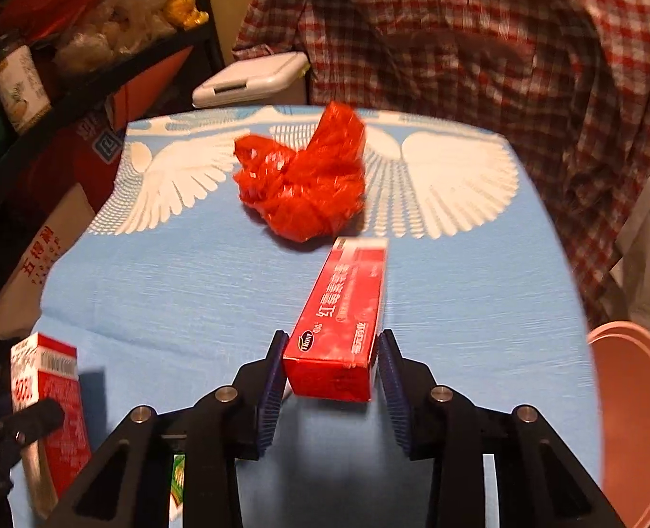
shallower of the spot at (441, 484) and the spot at (155, 208): the spot at (441, 484)
true distance the red box seen at (341, 328) to the crumpled red bag seen at (304, 184): 10.9cm
the red box seen at (341, 328) z-depth: 11.6cm
camera depth of the spot at (197, 254): 22.0cm
the plaid shirt seen at (500, 66) depth from viewpoint: 34.7cm
farther from camera (the crumpled red bag seen at (304, 184) vs the spot at (485, 72)): the spot at (485, 72)
nearest to cam (the spot at (166, 63)|the spot at (484, 39)): the spot at (484, 39)
range to the spot at (293, 458): 12.8cm
